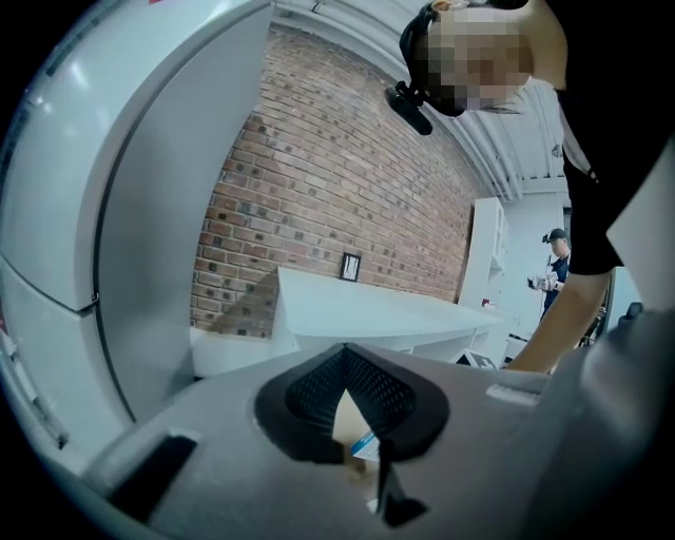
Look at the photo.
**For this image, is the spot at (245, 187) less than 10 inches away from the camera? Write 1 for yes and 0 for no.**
0

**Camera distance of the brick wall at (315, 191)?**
30.1 inches

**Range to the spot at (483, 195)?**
67.0 inches

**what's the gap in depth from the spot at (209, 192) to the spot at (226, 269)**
5.8 inches

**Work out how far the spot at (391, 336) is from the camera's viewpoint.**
13.0 inches

